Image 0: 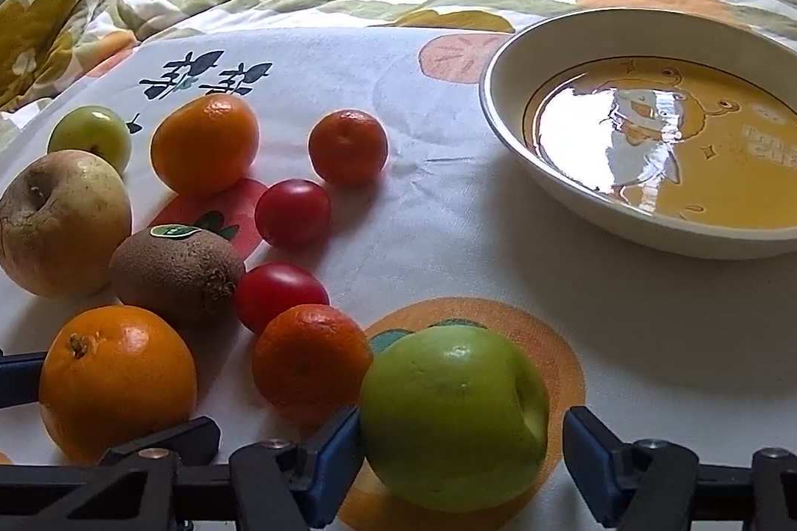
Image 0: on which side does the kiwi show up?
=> left
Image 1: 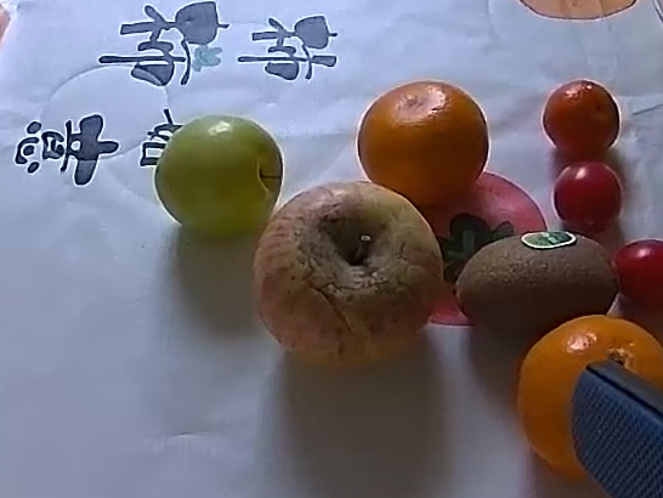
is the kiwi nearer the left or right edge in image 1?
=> right
